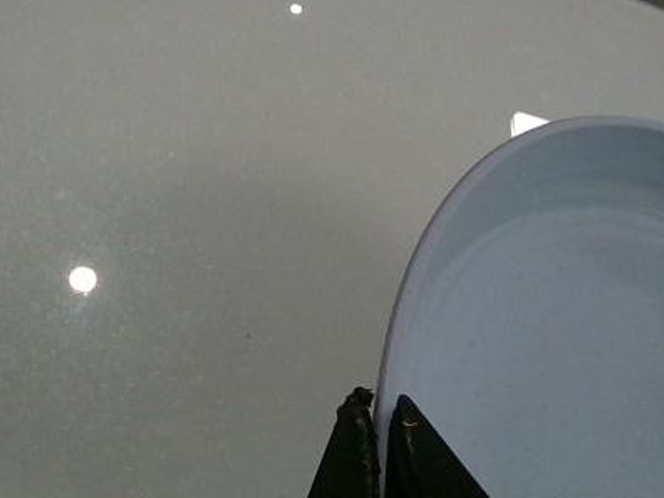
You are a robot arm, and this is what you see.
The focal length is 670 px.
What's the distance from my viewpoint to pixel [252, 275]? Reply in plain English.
Pixel [252, 275] appears at a camera distance of 30.6 centimeters.

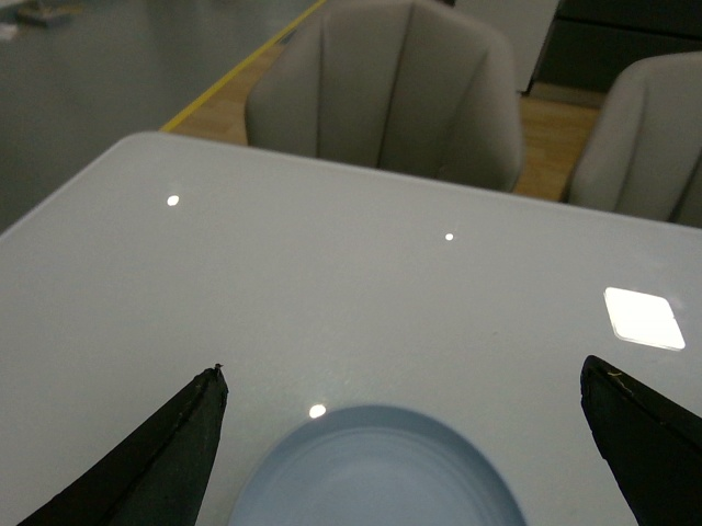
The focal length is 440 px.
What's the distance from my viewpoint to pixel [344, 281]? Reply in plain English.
Pixel [344, 281] appears at a camera distance of 47.9 centimeters.

